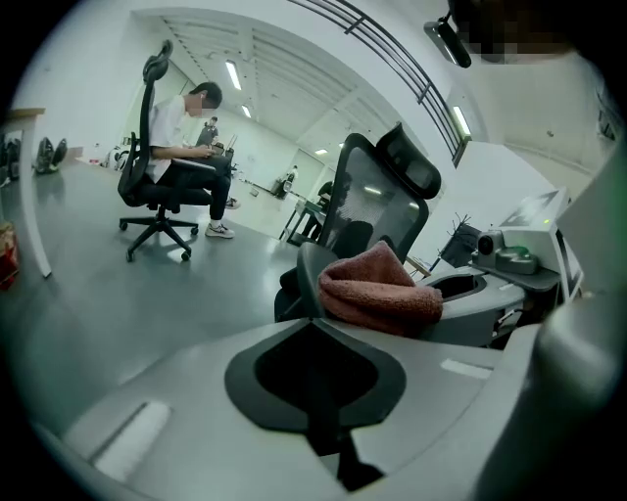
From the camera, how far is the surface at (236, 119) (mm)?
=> 4269 mm
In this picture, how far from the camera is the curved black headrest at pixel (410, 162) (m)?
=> 0.450 m
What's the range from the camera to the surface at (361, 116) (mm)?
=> 2194 mm
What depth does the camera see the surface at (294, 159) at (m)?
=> 5.577 m
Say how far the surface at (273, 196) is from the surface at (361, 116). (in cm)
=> 442.6 cm
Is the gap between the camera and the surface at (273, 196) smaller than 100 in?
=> no
